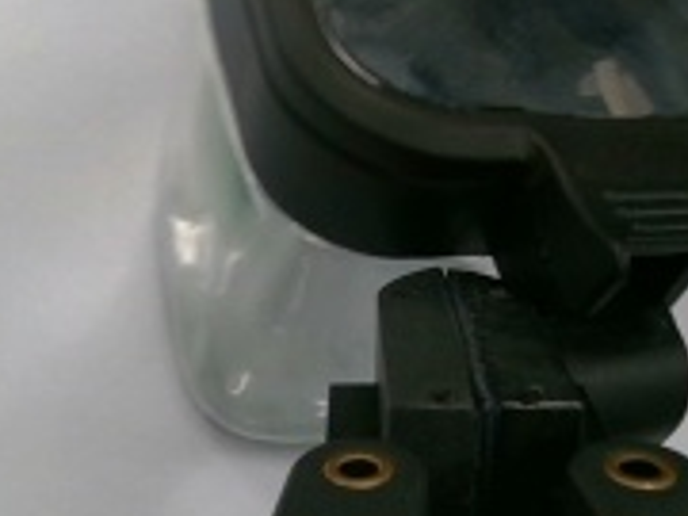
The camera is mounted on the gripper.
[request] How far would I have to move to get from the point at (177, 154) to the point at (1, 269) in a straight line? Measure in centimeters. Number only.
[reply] 4.7
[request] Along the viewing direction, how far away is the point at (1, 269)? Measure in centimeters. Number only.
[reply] 15.9
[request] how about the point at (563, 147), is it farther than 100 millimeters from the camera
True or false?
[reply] false
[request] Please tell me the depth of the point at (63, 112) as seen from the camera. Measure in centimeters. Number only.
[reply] 18.5
